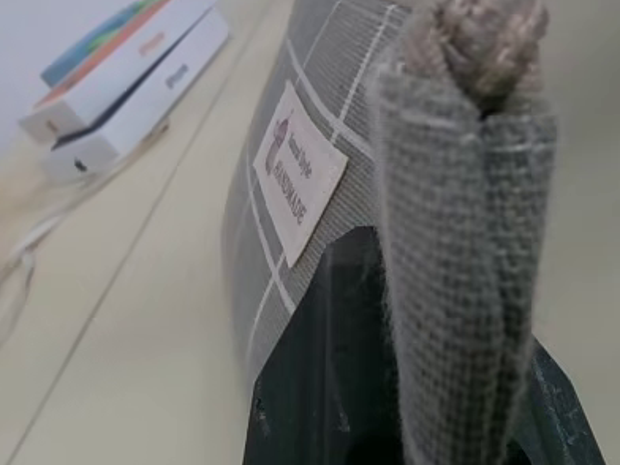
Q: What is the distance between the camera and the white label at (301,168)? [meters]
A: approx. 0.126 meters
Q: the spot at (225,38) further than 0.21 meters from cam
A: yes
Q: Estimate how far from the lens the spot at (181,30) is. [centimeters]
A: approx. 49.1 centimeters
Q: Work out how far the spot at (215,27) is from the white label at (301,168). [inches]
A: approx. 16.8 inches
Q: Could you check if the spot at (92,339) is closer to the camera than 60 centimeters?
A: yes
